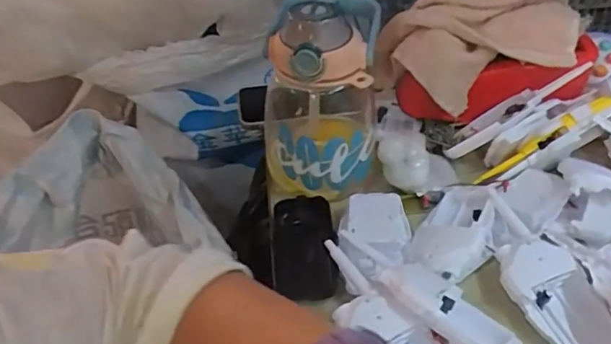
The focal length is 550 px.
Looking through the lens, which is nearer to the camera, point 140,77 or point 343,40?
point 343,40

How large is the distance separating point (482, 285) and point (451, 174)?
4.79 inches

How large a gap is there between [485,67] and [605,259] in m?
0.23

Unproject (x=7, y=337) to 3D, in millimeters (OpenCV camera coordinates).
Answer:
(-133, 74, 256)

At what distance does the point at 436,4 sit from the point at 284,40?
0.18m

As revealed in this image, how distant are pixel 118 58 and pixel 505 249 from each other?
0.56 meters

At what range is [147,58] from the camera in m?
0.72

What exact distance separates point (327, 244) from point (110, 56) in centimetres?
46.3

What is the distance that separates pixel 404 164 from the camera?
514mm

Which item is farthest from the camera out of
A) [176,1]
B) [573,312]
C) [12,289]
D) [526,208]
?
[176,1]

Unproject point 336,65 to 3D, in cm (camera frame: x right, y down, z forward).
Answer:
(2.7, -9.0, 46.0)

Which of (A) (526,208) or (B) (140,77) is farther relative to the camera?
(B) (140,77)

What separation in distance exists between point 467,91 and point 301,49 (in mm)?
200

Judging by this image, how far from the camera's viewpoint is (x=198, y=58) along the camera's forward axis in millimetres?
735

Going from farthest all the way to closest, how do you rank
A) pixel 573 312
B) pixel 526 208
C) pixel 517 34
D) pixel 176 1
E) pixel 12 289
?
pixel 176 1 → pixel 517 34 → pixel 526 208 → pixel 573 312 → pixel 12 289

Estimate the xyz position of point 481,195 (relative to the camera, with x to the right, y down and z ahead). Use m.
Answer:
(0.162, 0.022, 0.492)

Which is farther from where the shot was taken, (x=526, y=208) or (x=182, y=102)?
(x=182, y=102)

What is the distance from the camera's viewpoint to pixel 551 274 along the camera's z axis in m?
0.41

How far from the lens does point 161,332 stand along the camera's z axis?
28.0 centimetres

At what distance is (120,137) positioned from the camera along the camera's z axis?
0.67 metres

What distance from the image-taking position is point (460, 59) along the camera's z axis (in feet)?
1.74

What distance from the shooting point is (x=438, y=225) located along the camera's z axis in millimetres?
481

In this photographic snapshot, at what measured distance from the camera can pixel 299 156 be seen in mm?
504
